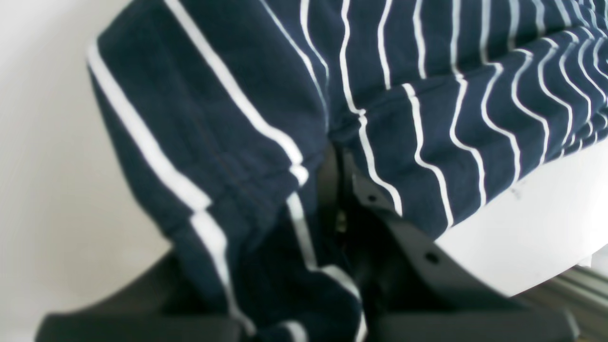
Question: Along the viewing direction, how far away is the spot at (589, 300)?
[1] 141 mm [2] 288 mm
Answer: 2

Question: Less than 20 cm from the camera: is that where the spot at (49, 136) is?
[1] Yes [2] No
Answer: 1

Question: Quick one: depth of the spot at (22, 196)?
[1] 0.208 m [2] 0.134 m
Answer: 2

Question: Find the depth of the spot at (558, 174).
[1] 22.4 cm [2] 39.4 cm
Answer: 1

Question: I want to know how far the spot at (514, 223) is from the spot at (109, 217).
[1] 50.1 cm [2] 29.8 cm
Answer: 2

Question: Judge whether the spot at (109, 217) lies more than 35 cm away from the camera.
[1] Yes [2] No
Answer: 2

